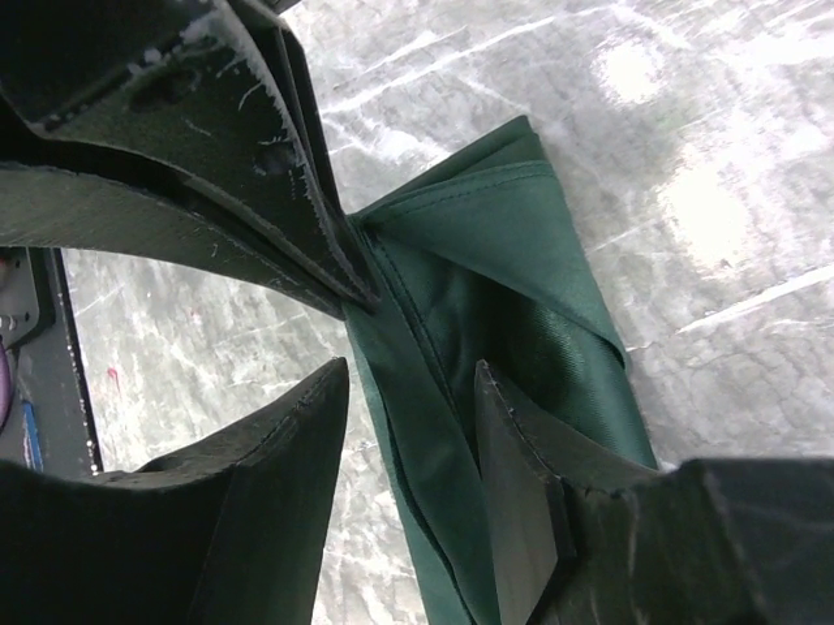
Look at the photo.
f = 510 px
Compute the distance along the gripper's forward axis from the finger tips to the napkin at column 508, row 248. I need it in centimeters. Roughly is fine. 4 centimeters
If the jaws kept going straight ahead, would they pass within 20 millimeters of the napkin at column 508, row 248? no
